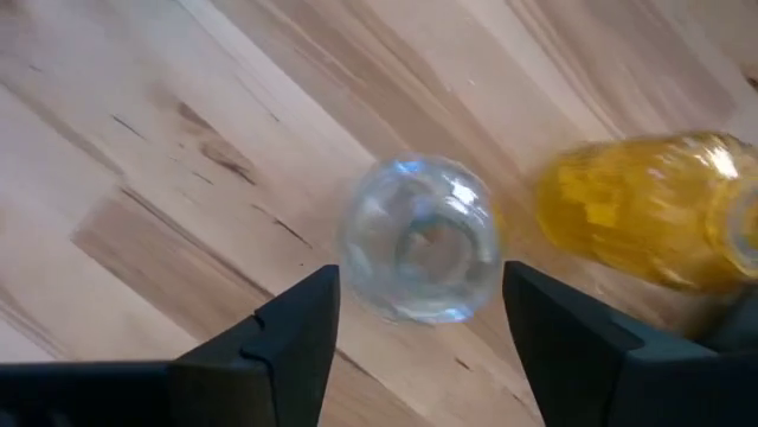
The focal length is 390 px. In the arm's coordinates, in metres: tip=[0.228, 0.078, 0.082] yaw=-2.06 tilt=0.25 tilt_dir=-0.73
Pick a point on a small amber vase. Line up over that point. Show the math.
Small amber vase: pixel (646, 214)
Spot straight below the gripper: (395, 228)
Offset right in the picture ≈ 0.085 m
Offset up in the picture ≈ 0.016 m
Picture right, in the arm's axes = (cos(yaw), sin(yaw)) = (cos(-2.06), sin(-2.06)) = (-0.470, -0.883)
Picture up, in the arm's axes = (-sin(yaw), cos(yaw)) = (0.883, -0.470)
Move = offset right * picture right + offset up * picture up = 0.085 * (-0.470, -0.883) + 0.016 * (0.883, -0.470) = (-0.026, -0.083) m
New position = tip + move = (0.228, 0.078) + (-0.026, -0.083) = (0.202, -0.005) m
Distance to move = sqrt((-0.026)^2 + (-0.083)^2) = 0.087 m
Already lined up (within 0.02 m)? 0.087 >= 0.02, so no
